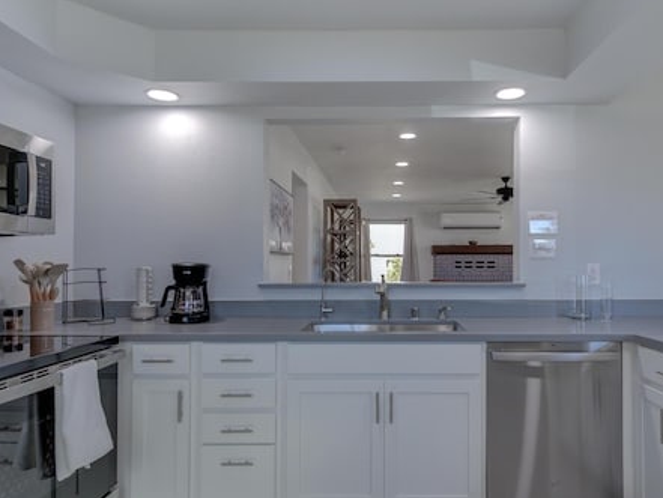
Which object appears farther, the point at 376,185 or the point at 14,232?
the point at 376,185

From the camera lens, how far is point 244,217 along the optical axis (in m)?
2.75

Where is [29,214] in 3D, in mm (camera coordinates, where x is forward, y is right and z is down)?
(1964, -1155, -131)

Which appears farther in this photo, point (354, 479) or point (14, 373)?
point (354, 479)

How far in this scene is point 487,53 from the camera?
2.24m

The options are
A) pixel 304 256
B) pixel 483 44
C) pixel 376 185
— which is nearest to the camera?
pixel 483 44

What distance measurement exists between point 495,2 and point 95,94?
80.8 inches

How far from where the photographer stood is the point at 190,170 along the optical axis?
2.79m

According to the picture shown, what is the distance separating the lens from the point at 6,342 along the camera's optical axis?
1.97 metres

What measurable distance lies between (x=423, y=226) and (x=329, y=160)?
11.9 feet

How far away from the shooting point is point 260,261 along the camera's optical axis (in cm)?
275

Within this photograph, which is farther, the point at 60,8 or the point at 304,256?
the point at 304,256

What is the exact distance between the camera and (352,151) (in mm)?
4881

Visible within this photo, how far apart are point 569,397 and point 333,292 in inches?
52.7

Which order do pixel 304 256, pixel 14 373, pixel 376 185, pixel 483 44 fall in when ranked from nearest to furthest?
pixel 14 373, pixel 483 44, pixel 304 256, pixel 376 185

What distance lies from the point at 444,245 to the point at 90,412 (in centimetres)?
706

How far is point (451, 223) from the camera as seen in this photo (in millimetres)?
8052

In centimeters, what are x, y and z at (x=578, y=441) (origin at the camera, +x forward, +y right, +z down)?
(194, 108, 84)

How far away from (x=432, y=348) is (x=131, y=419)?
4.39 ft

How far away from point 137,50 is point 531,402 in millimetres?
2447

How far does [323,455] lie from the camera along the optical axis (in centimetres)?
205

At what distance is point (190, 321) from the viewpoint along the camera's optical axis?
2482mm

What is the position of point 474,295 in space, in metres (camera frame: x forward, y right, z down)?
(2.60, 0.82, 0.27)
